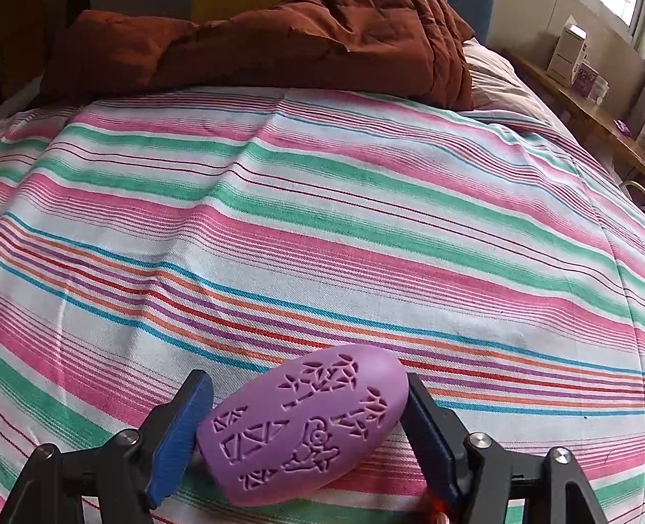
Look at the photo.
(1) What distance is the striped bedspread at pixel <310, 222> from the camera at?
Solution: 0.157 meters.
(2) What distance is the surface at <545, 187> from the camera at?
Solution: 0.216 meters.
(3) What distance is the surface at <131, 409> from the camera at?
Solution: 0.091 meters.
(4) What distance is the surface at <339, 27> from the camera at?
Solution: 0.238 meters.
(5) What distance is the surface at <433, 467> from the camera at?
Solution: 0.069 meters.
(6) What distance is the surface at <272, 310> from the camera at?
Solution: 0.127 meters.
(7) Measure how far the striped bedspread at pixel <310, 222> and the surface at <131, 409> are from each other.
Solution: 0.119 meters.
